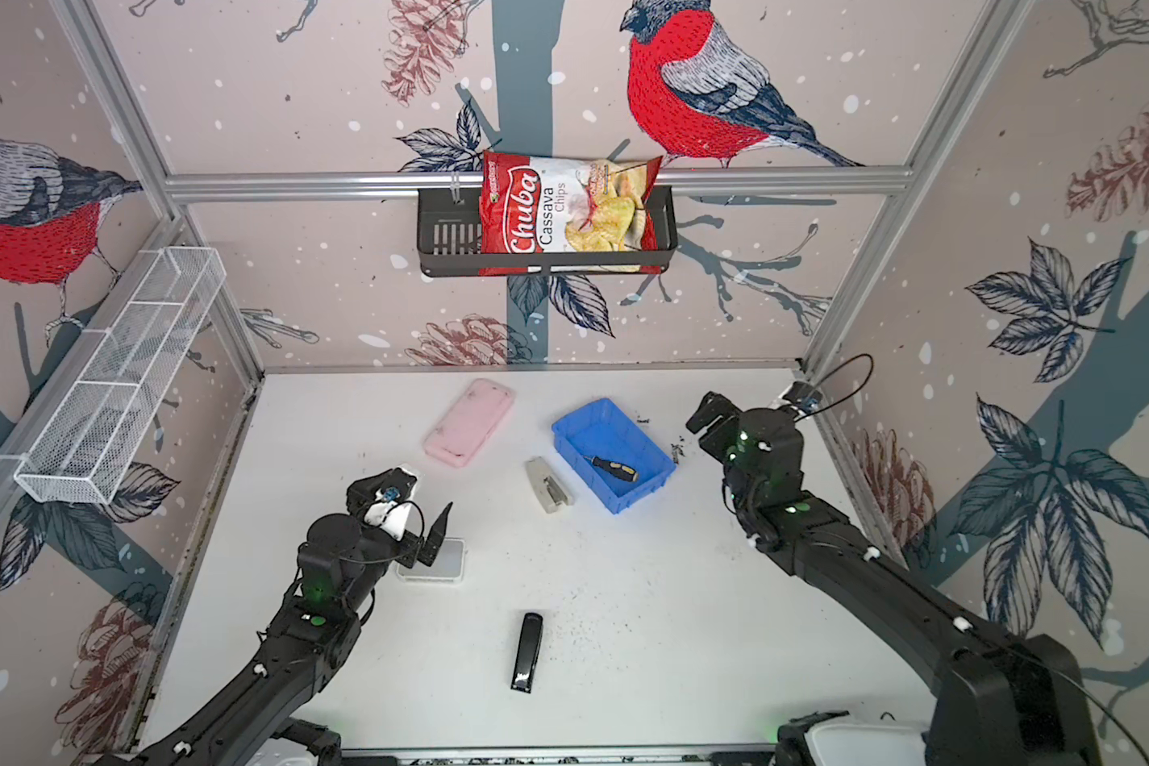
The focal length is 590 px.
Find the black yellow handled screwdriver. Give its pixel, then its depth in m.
(625, 472), 1.036 m
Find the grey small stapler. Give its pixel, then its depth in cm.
(551, 494), 100.2 cm
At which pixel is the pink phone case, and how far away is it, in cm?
(455, 437), 109.9 cm
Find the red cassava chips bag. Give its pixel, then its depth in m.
(532, 203), 0.891 m
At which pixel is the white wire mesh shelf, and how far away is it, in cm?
(92, 437), 72.5 cm
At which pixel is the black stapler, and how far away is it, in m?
(523, 675), 0.808 m
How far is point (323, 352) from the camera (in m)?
1.243
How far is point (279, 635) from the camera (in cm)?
60.6
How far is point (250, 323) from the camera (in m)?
1.187
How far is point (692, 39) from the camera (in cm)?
82.3
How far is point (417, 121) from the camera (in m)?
0.909
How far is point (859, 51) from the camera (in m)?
0.829
